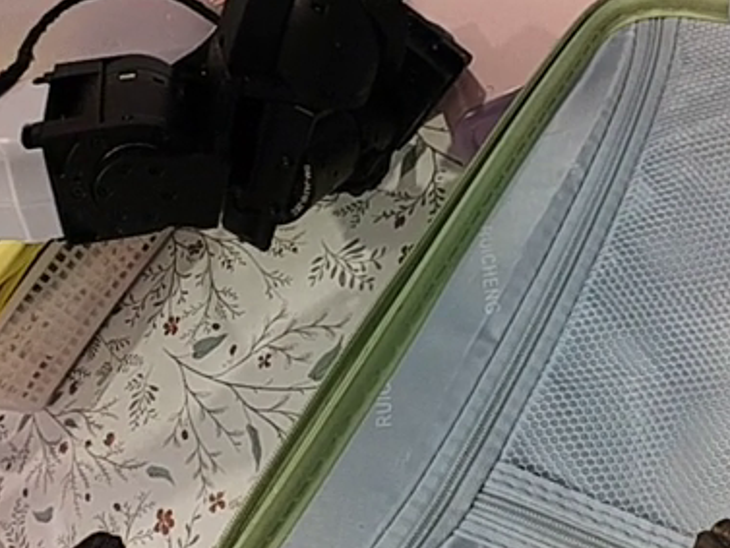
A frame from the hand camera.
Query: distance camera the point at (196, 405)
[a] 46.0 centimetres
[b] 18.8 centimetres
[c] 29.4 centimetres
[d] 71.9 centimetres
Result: a
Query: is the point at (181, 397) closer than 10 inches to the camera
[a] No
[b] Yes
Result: a
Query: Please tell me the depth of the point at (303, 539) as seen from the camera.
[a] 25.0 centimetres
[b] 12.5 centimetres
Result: a
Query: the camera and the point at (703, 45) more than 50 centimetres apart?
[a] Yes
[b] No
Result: b
